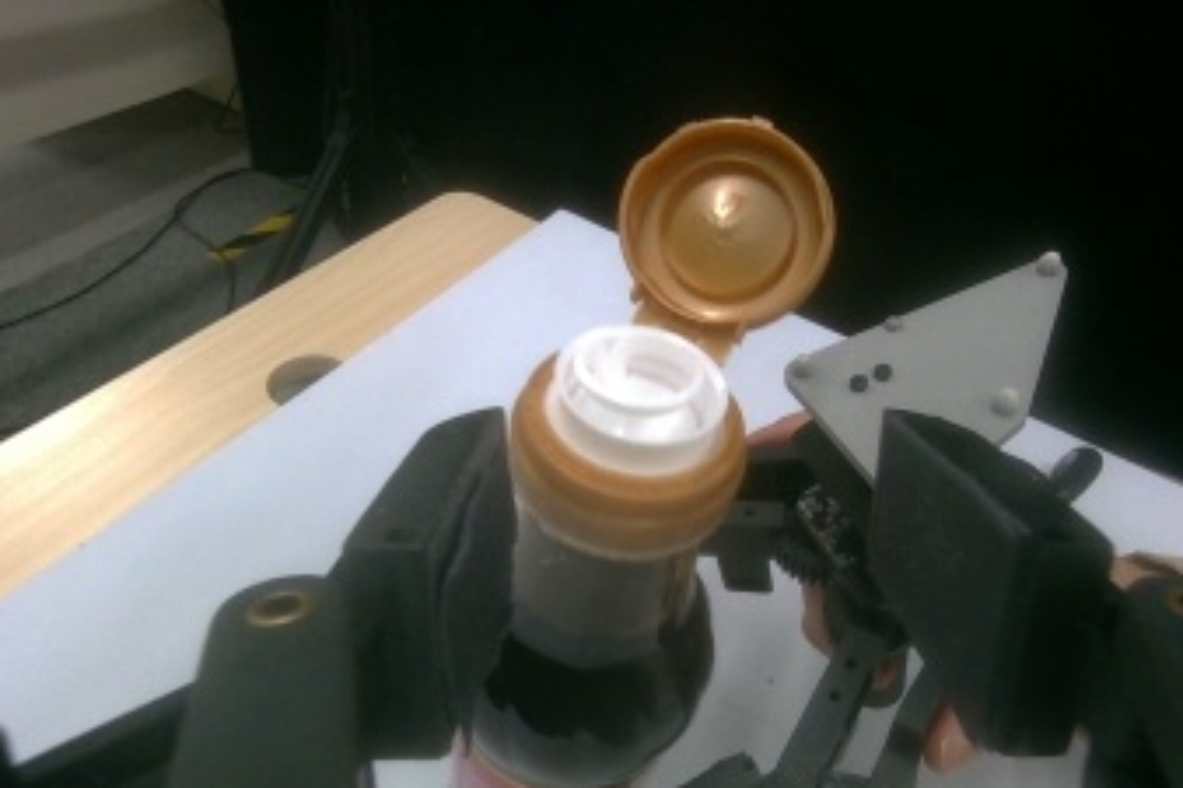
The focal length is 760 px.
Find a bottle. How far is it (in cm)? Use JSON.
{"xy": [628, 418], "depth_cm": 12.0}
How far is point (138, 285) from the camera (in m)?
1.49
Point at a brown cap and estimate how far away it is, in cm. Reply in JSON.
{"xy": [726, 201], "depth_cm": 14.1}
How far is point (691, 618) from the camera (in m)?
0.17
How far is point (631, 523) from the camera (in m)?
0.12
